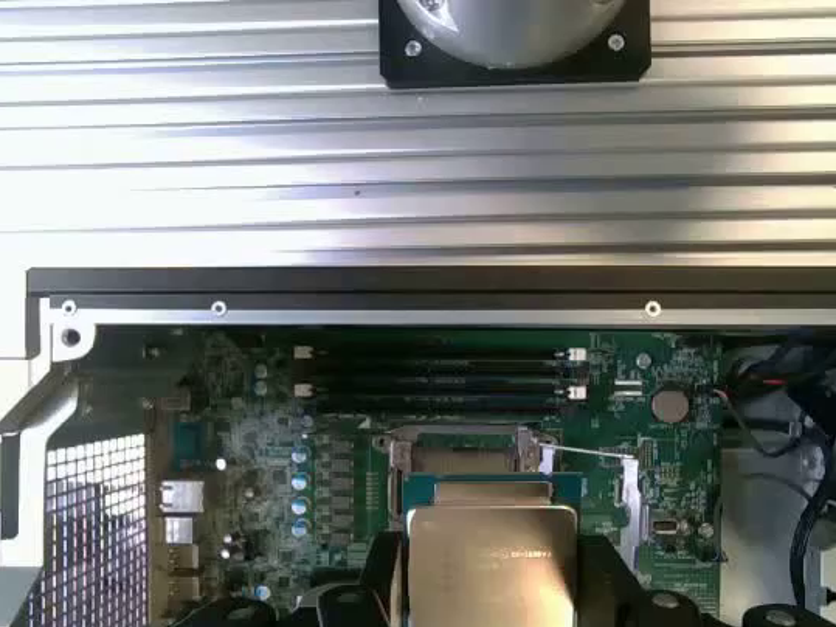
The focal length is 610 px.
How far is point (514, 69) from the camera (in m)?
0.357
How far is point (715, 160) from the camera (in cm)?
36.0
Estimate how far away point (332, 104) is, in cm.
36.8
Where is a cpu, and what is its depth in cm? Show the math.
Position in the image: (492, 578)
Edge pixels: (408, 576), (572, 578)
Size in pixels = √((572 − 408)² + (578 − 576)²) = 164 px
Physical size ≈ 3.7 cm
Distance from the camera = focal length × physical size / size in pixels = 610 × 3.7 / 164 = 13.8 cm
